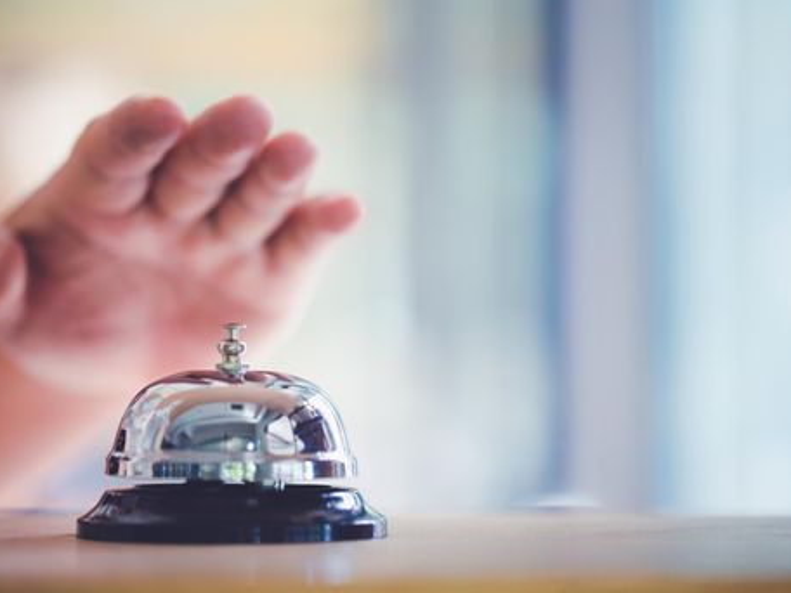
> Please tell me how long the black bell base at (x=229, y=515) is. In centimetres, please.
Roughly 8cm.
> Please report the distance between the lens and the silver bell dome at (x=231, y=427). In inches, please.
Roughly 26in.
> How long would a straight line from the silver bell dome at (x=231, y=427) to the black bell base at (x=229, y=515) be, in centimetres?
Roughly 3cm.
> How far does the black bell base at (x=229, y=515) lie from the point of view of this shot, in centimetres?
Roughly 65cm.
